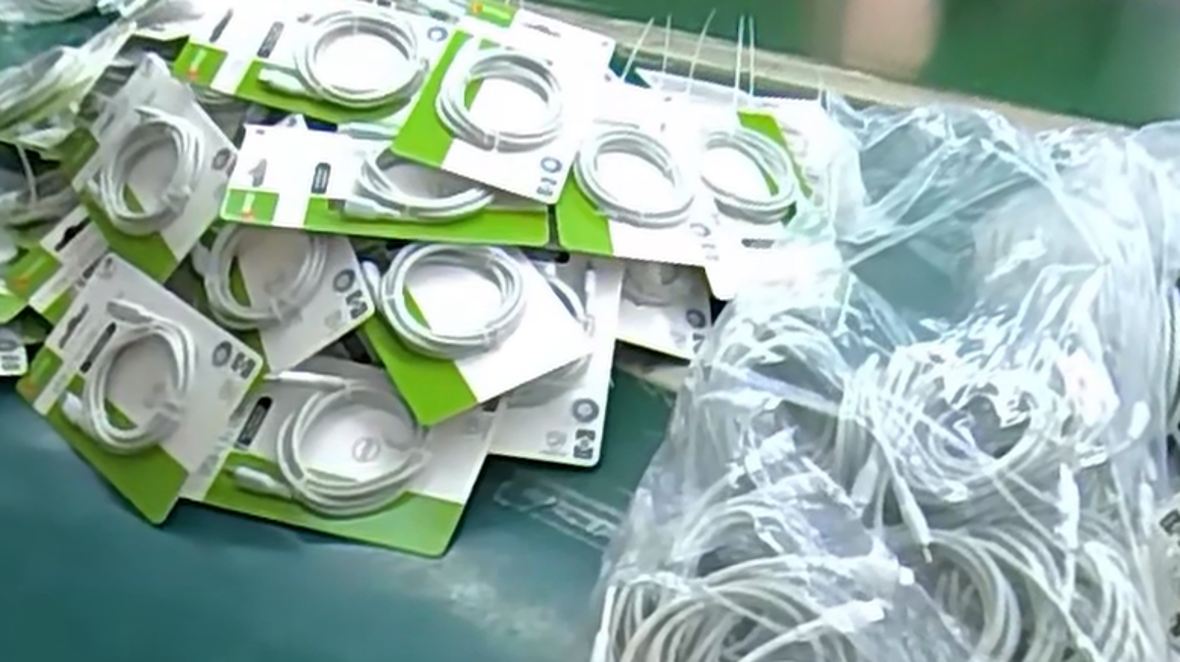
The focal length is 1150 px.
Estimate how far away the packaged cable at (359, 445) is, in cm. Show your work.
Edge pixels: (230, 421), (477, 480)
Real size ≈ 13.4 cm
Size in the image = √((477 - 230)² + (480 - 421)²) = 254 px
Distance from the camera = focal length · real size / size in the image = 1150 · 13.4 / 254 = 60.7 cm
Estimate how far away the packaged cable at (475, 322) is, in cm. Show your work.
Edge pixels: (377, 356), (546, 279)
Real size ≈ 10.2 cm
Size in the image = √((546 - 377)² + (356 - 279)²) = 186 px
Distance from the camera = focal length · real size / size in the image = 1150 · 10.2 / 186 = 63.1 cm
